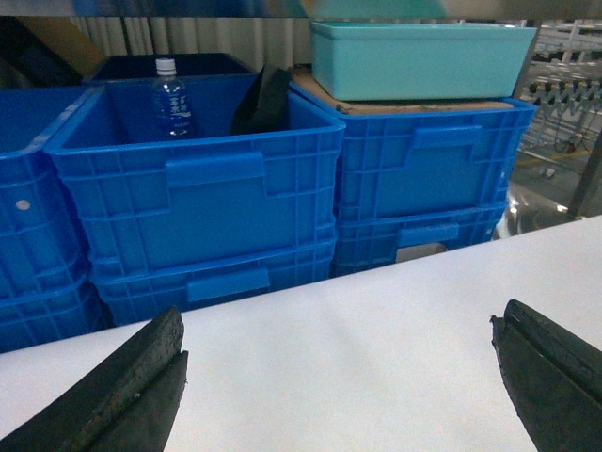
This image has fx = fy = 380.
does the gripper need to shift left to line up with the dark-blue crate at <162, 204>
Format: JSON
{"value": true}
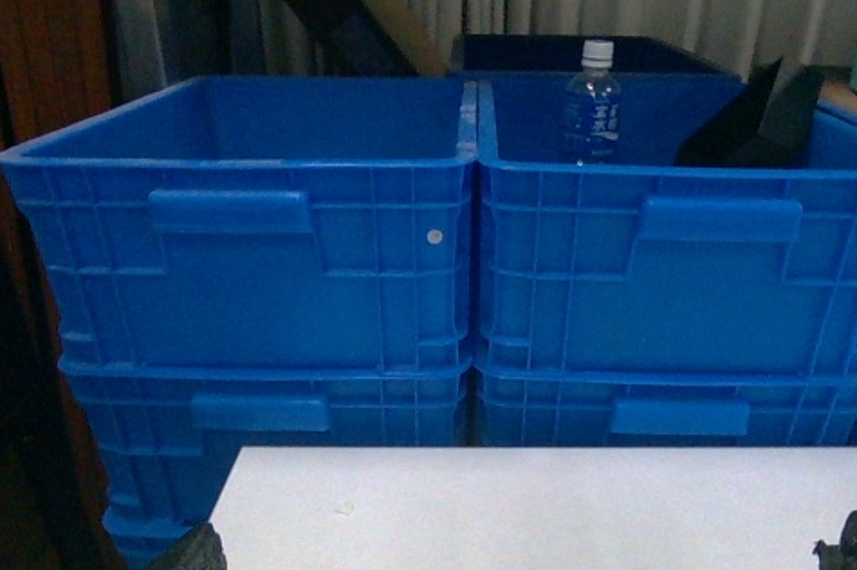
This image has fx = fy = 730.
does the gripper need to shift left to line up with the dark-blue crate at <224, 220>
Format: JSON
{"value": true}
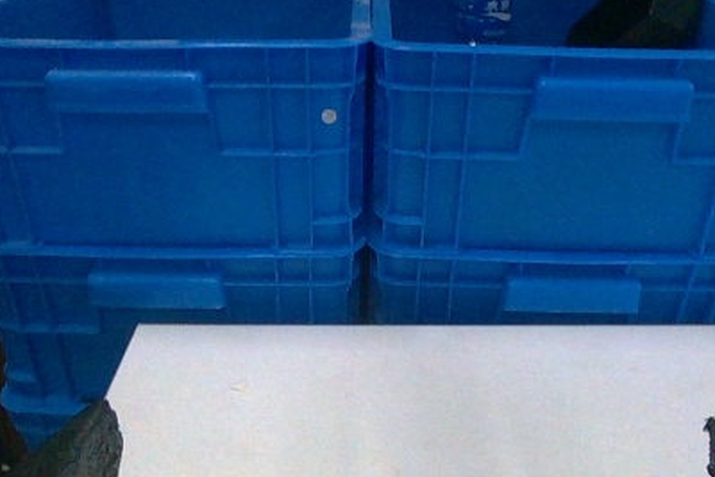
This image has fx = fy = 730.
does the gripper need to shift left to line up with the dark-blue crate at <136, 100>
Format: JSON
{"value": true}
